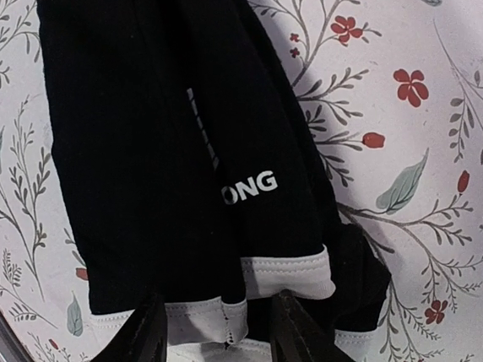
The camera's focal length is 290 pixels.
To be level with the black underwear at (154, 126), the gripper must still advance 22mm.
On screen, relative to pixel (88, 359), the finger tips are higher.
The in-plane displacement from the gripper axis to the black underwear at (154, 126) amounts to 20mm left and 58mm up.
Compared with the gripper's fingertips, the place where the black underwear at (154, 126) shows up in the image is higher.
